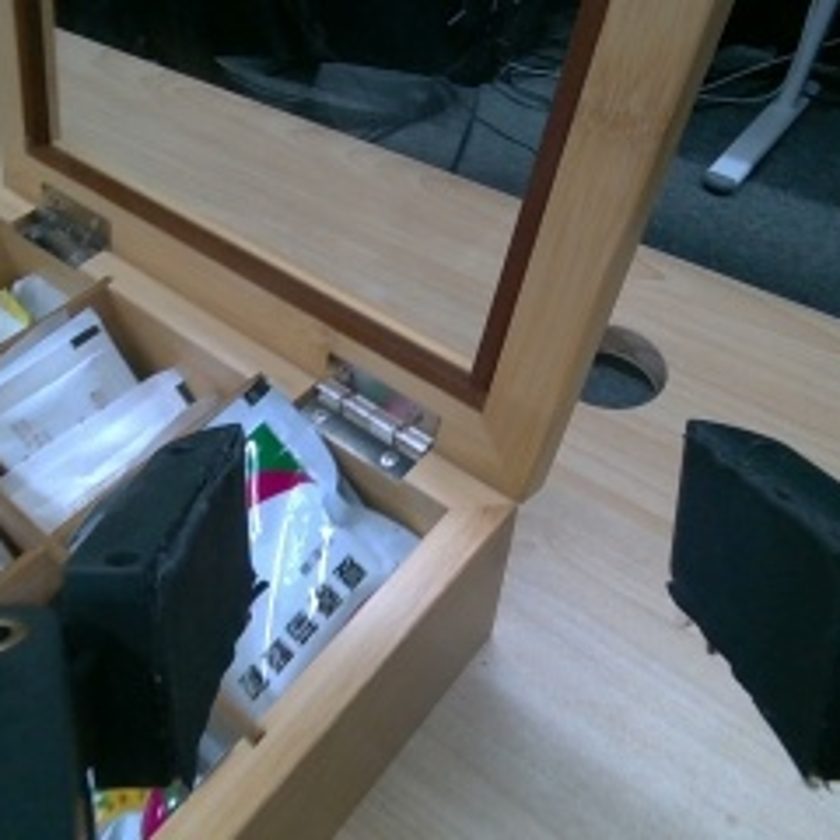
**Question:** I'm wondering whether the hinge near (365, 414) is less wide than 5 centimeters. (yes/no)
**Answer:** yes

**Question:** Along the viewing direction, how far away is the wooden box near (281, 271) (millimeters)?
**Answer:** 219 millimeters

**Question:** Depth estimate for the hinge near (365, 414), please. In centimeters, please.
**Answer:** 20.5 centimeters

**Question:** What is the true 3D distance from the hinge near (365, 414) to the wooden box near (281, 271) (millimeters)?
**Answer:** 51 millimeters

